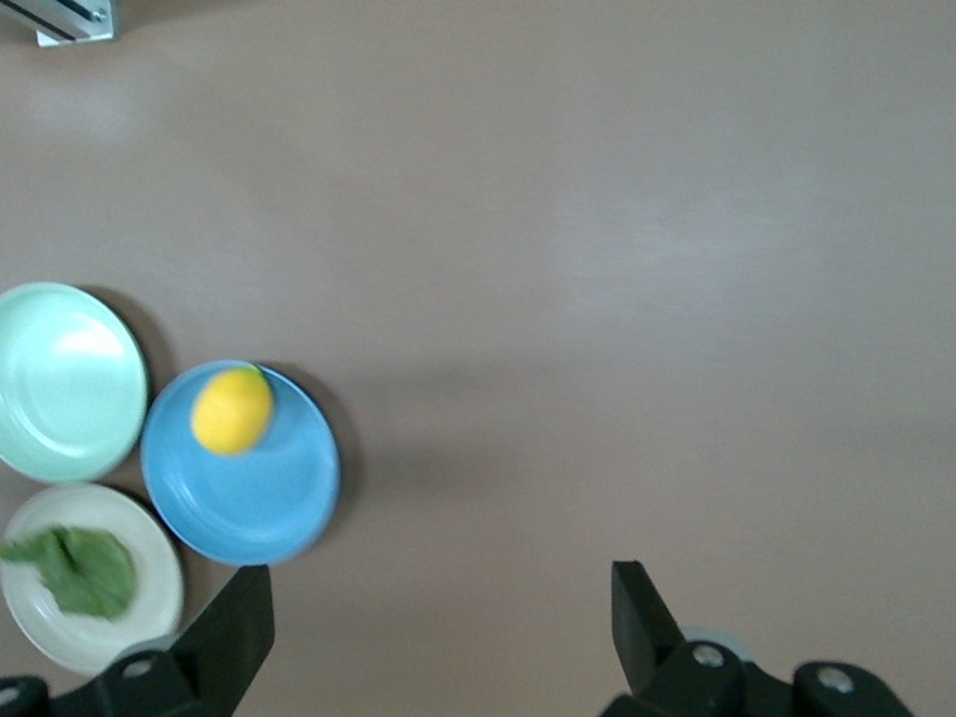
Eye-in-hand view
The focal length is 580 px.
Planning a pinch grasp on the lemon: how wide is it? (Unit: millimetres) about 63 mm
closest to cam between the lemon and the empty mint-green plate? the lemon
